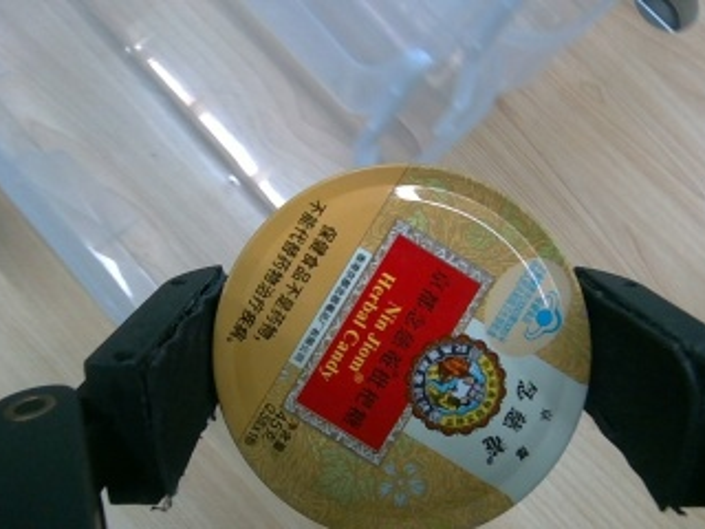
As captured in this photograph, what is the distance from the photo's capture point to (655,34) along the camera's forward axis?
33.7cm

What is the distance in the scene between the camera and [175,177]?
0.280m

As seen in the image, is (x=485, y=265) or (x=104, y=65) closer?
(x=485, y=265)

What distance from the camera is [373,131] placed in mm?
299

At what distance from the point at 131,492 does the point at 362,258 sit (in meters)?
0.049

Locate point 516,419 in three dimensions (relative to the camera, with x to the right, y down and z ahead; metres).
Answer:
(0.028, 0.026, 0.081)

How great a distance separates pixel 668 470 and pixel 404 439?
39 millimetres

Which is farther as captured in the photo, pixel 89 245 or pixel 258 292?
pixel 89 245

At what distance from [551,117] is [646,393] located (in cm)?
28.3

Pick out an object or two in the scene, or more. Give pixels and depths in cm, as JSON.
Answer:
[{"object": "round gold candy tin", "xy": [402, 349], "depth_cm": 8.1}]

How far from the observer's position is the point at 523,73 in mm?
319

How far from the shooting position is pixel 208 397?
84mm

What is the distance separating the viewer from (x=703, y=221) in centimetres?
31.3

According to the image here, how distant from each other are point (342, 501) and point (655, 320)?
2.28 inches

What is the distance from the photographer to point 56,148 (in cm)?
27.6

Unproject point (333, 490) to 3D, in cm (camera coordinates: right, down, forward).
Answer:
(-0.3, 3.8, 8.1)

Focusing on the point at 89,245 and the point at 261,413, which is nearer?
the point at 261,413

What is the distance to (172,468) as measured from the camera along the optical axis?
7.1cm
